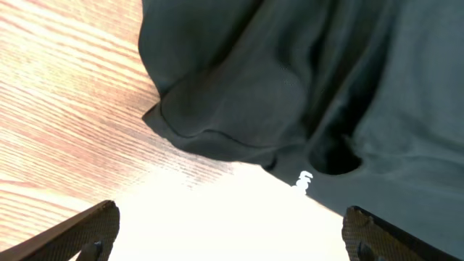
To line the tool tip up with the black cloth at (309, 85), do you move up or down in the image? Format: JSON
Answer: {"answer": "up"}
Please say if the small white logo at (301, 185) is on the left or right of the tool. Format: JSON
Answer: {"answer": "right"}
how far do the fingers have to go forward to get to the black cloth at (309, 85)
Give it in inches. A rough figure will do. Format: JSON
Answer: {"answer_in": 5}
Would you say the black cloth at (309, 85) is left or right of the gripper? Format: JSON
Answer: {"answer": "right"}
